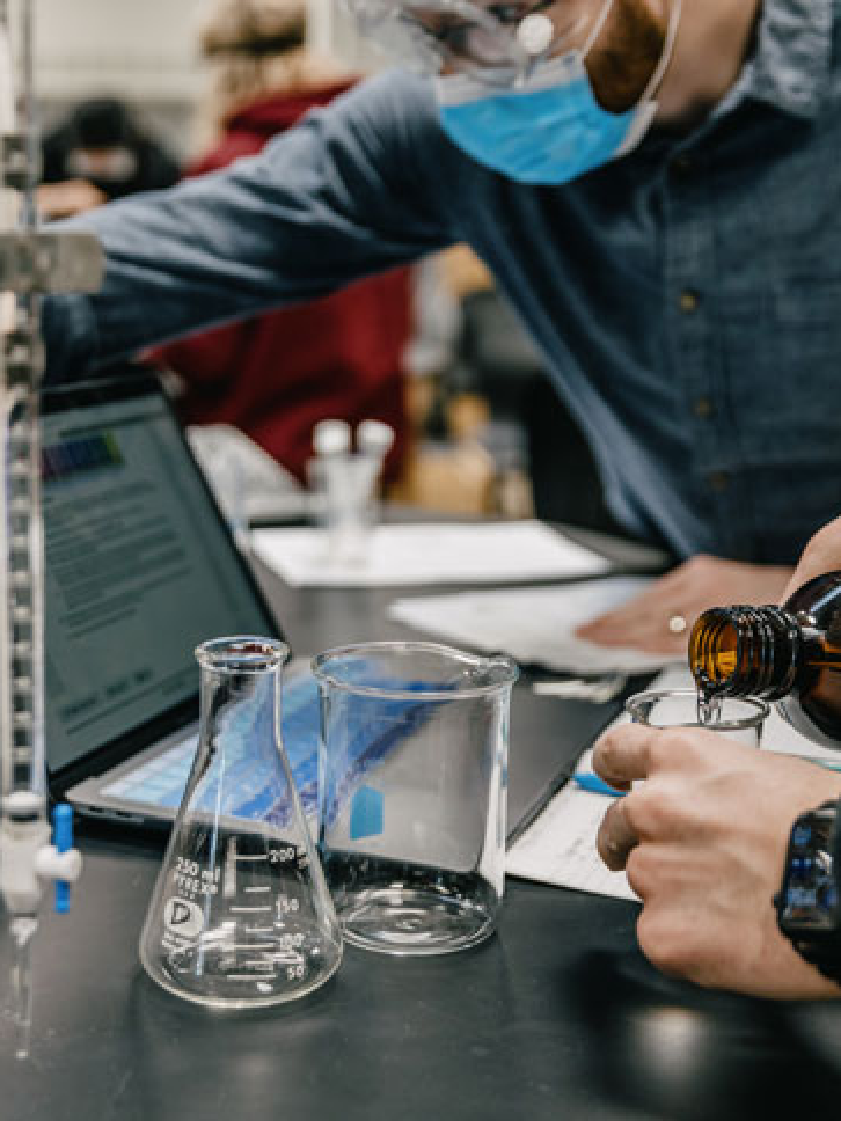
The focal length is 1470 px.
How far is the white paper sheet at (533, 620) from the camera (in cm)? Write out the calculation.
Edge pixels: (388, 609), (651, 584)
Physical span: about 28.2 cm
Span in pixels = sqrt((651 - 388)^2 + (609 - 584)^2) = 264 px
Distance = focal length * physical span / span in pixels = 1470 * 28.2 / 264 = 157.0 cm
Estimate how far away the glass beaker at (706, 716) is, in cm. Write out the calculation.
Edge pixels: (628, 699), (764, 725)
Physical span: about 8.8 cm
Span in pixels = sqrt((764 - 628)^2 + (725 - 699)^2) = 138 px
Distance = focal length * physical span / span in pixels = 1470 * 8.8 / 138 = 93.7 cm
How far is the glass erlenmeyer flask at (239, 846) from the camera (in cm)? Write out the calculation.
Edge pixels: (241, 636), (239, 1009)
Physical span: about 20.7 cm
Span in pixels = sqrt((241 - 239)^2 + (1009 - 636)^2) = 373 px
Distance = focal length * physical span / span in pixels = 1470 * 20.7 / 373 = 81.6 cm
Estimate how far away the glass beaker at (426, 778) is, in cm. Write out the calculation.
Edge pixels: (412, 641), (412, 955)
Physical span: about 18.9 cm
Span in pixels = 955 - 641 = 314 px
Distance = focal length * physical span / span in pixels = 1470 * 18.9 / 314 = 88.5 cm
